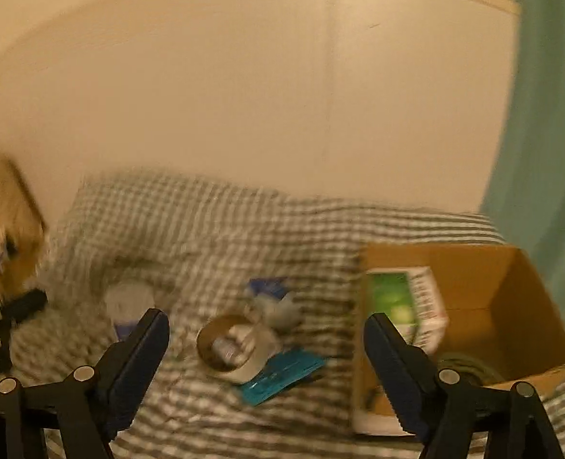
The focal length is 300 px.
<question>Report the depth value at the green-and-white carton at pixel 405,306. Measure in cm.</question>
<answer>27.3</answer>
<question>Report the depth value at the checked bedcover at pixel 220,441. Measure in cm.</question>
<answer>21.0</answer>
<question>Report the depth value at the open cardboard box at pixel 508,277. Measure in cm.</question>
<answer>29.7</answer>
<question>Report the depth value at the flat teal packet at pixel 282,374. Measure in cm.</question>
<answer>28.2</answer>
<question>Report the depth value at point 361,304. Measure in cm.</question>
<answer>29.8</answer>
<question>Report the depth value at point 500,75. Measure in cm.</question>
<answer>34.3</answer>
